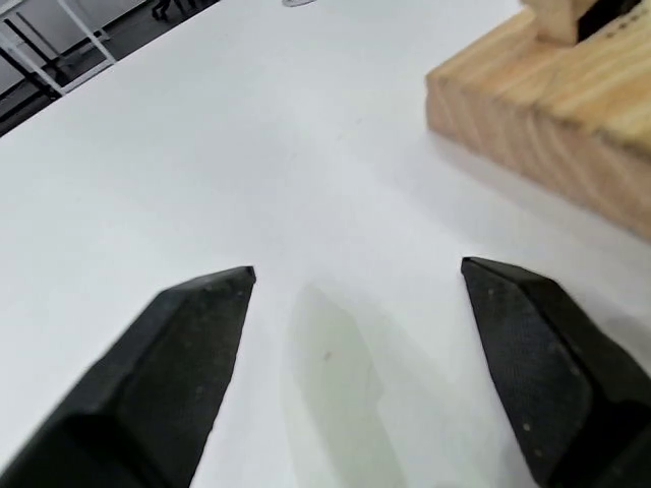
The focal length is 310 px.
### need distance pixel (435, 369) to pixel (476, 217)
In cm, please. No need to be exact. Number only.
6

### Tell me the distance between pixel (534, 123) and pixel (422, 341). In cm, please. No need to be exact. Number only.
8

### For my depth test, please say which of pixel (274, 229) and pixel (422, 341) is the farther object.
pixel (274, 229)

